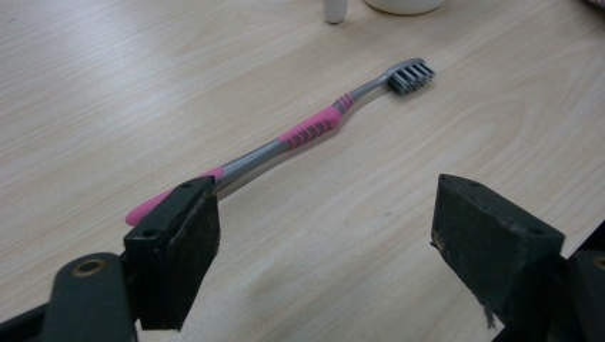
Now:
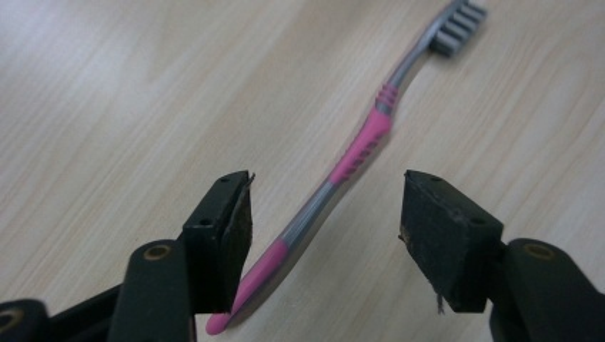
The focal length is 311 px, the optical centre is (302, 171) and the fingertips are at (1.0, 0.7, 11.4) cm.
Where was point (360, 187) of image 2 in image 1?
[300, 158]
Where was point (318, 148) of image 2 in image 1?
[280, 124]
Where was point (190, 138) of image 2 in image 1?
[187, 95]
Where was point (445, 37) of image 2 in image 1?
[400, 78]
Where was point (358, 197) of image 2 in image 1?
[296, 165]
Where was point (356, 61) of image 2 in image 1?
[332, 79]
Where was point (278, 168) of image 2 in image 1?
[244, 130]
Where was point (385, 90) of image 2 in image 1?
[345, 97]
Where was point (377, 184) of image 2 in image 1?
[314, 160]
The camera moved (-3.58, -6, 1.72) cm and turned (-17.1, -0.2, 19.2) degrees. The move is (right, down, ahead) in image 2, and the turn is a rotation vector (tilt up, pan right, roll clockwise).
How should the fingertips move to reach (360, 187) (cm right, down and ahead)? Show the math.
In image 1: (300, 158)
Lens distortion: small
Corrected for the turn = (300, 158) rotated by (17.1, 0.2, -19.2) degrees = (280, 64)
Parallax in y = 64 − 187 = -123 px
Pixels from centre = 64 − 171 = -107 px
Depth = (focal length × move down − pixels from centre × move ahead) ÷ parallax = (311 × (-6) − (-107) × 1.72) ÷ (-123) = (-1866 − (-184.04)) ÷ (-123) = -1681.96 ÷ (-123) = 13.7 cm
Right of the camera = (x − centre x) × depth ÷ focal length = (360 − 302) × 13.7 ÷ 311 = 2.6 cm
Down from the camera = (y − centre y) × depth ÷ focal length = (187 − 171) × 13.7 ÷ 311 = 0.7 cm
Offset = (right, down, depth) − fingertips = (2.6, 0.7, 13.7) − (1.0, 0.7, 11.4) = (1.6, 0.0, 2.3) cm
Between the fingers? no
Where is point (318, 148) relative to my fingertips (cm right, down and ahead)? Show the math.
In image 1: (280, 124)
Lens distortion: small
Corrected for the turn = (280, 124) rotated by (17.1, 0.2, -19.2) degrees = (247, 34)
Parallax in y = 34 − 148 = -114 px
Pixels from centre = 34 − 171 = -137 px
Depth = (focal length × move down − pixels from centre × move ahead) ÷ parallax = (311 × (-6) − (-137) × 1.72) ÷ (-114) = (-1866 − (-235.64)) ÷ (-114) = -1630.36 ÷ (-114) = 14.3 cm
Right of the camera = (x − centre x) × depth ÷ focal length = (318 − 302) × 14.3 ÷ 311 = 0.7 cm
Down from the camera = (y − centre y) × depth ÷ focal length = (148 − 171) × 14.3 ÷ 311 = -1.1 cm
Offset = (right, down, depth) − fingertips = (0.7, -1.1, 14.3) − (1.0, 0.7, 11.4) = (-0.3, -1.8, 2.9) cm
Between the fingers? no
